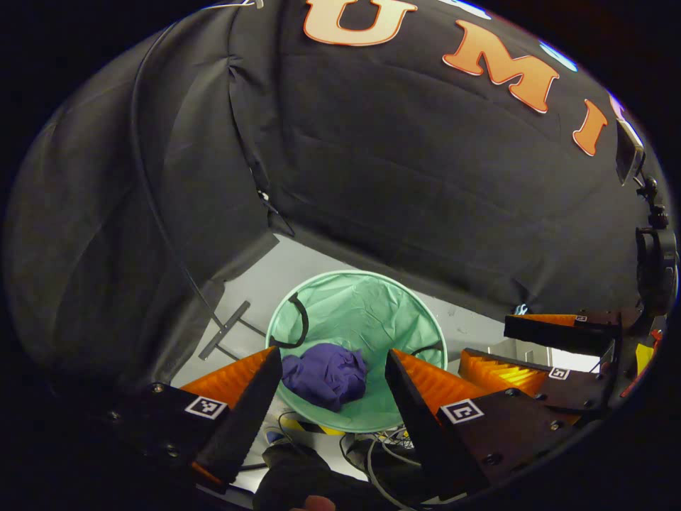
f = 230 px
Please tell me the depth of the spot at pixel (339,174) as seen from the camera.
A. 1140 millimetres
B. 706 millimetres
B. 706 millimetres
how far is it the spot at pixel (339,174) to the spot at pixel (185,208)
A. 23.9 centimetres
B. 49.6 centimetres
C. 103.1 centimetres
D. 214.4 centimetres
B. 49.6 centimetres
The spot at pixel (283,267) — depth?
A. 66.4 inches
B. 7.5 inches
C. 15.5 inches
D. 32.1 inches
D. 32.1 inches
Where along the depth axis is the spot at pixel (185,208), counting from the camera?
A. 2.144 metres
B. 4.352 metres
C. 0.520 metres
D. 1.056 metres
C. 0.520 metres
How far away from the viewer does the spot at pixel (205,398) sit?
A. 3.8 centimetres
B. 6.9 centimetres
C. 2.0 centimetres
B. 6.9 centimetres
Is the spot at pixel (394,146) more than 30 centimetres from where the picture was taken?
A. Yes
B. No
A. Yes
